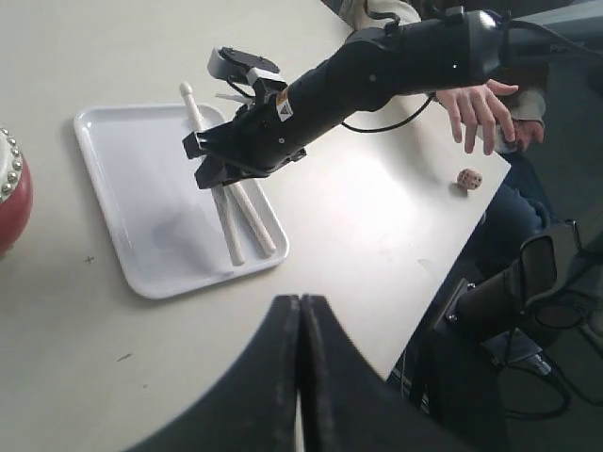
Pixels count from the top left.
extra camera distance the small die at [468, 178] compared to the tray at [132, 188]	8 inches
d_depth(the surface at [392, 309], the surface at [162, 274])	3 inches
nearer of the surface at [580, 225] and the surface at [193, 85]	the surface at [580, 225]
Distance (the tray at [132, 188], the small die at [468, 178])	19 inches
farthest of the surface at [347, 355] and the surface at [358, 40]	the surface at [358, 40]
range to the surface at [358, 214]	25 inches
